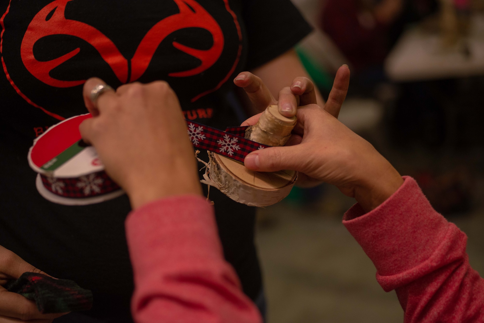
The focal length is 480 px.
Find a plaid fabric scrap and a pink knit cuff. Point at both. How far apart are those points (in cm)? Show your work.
Plaid fabric scrap: at (51, 293), depth ≈ 43.5 cm
Pink knit cuff: at (397, 229), depth ≈ 45.6 cm
Gap across the image ≈ 32.4 cm
Depth gap = 45.6 − 43.5 = 2.1 cm
Straight-line distance = √(gap across the image² + depth gap²) = √(32.4² + 2.1²) = 32.5 cm
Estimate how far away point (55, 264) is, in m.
0.48
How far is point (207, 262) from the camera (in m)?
0.35
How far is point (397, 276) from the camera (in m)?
0.46
